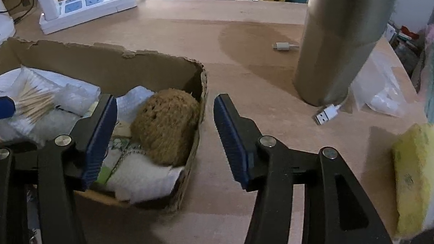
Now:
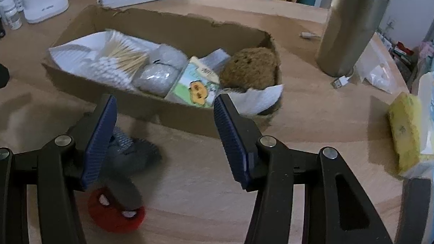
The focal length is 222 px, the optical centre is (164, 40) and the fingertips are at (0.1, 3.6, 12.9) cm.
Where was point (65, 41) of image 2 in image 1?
out of view
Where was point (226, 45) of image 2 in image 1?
[150, 79]
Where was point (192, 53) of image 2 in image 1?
[111, 90]
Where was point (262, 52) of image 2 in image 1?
[173, 103]
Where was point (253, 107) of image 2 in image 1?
[136, 193]
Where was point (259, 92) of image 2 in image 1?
[151, 172]
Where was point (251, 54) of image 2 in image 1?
[160, 103]
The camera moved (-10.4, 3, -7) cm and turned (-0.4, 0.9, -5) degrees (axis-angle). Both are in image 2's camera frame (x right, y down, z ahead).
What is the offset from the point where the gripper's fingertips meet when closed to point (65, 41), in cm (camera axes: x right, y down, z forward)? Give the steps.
Match in image 1: out of view, so can't triangulate
Estimated depth ≈ 27.5 cm
Right of the camera ≈ -13.2 cm
Down from the camera ≈ 0.1 cm
From the fingertips = (right, down, depth) - fingertips = (-13.2, 0.1, 27.5) - (0.1, 3.6, 12.9) = (-13.3, -3.5, 14.6) cm
Between the fingers? no
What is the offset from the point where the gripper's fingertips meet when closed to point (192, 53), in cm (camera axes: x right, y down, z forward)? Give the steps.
Match in image 1: (111, 90)
Lens distortion: small
With the camera's turn undone = (111, 90) rotated by (0.4, -0.9, 5) degrees = (103, 84)
Disparity in x = 103 - 192 = -89 px
Pixels from centre = 103 - 164 = -61 px
Depth = (focal length * move right - pixels from centre * move ahead) / disparity = (222 * (-10.4) - (-61) * (-7)) / (-89) = (-2308.8 - 427) / (-89) = -2735.8 / (-89) = 30.7 cm
Right of the camera = (x - centre x) * depth / focal length = (192 - 164) * 30.7 / 222 = 3.9 cm
Down from the camera = (y - centre y) * depth / focal length = (53 - 40) * 30.7 / 222 = 1.8 cm
From the fingertips = (right, down, depth) - fingertips = (3.9, 1.8, 30.7) - (0.1, 3.6, 12.9) = (3.8, -1.8, 17.8) cm
Between the fingers? no
